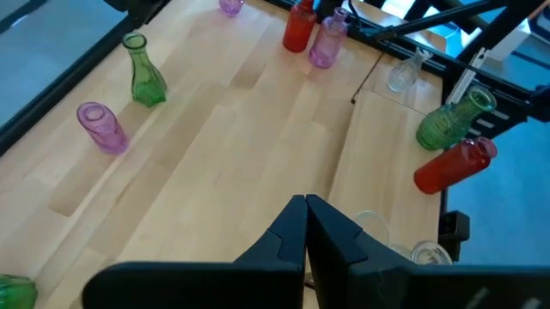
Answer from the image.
the red vase at [465, 160] estimated length (cm):
13.2
the red vase at [465, 160] est. width (cm):
4.9
breadth of the ribbed pink vase at [98, 120] (cm):
4.5
the ribbed pink vase at [98, 120] length estimate (cm):
9.2
lens-to-red vase at [465, 160] distance (cm):
41.5
depth of the ribbed pink vase at [98, 120] (cm):
40.6
